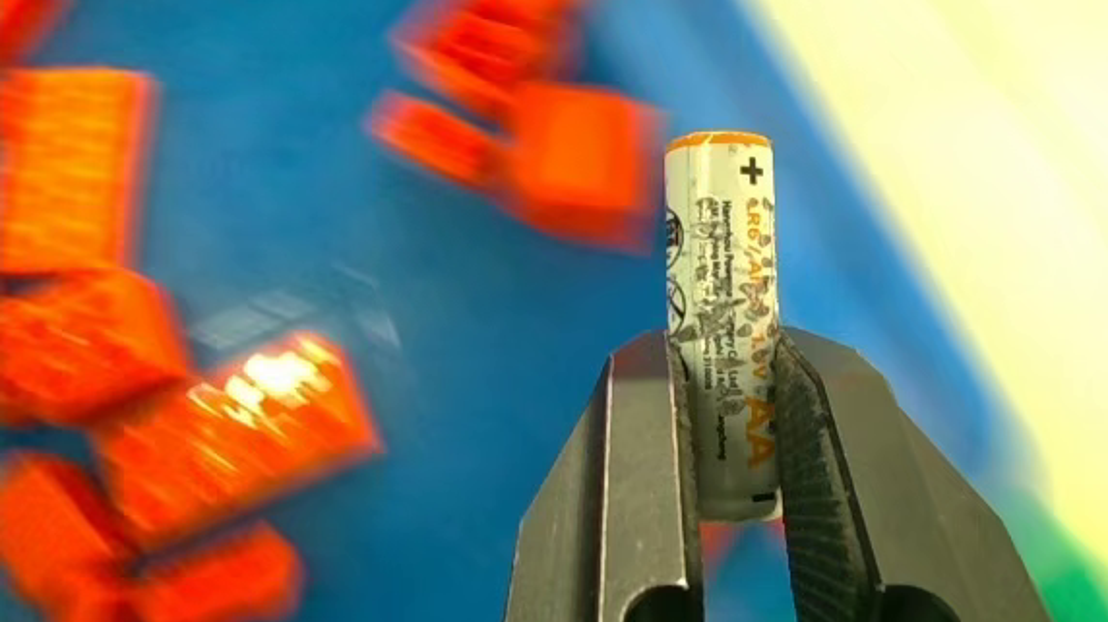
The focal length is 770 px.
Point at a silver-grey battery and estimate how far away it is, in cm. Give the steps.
Position in the image: (721, 320)
Endpoints: (716, 131), (731, 521)
Size in pixels = √((731 - 716)² + (521 - 131)²) = 390 px
Physical size ≈ 4.7 cm
Depth = focal length · physical size / size in pixels = 770 · 4.7 / 390 = 9.3 cm
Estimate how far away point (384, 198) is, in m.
0.199
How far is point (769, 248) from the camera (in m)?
0.095
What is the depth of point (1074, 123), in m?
0.227
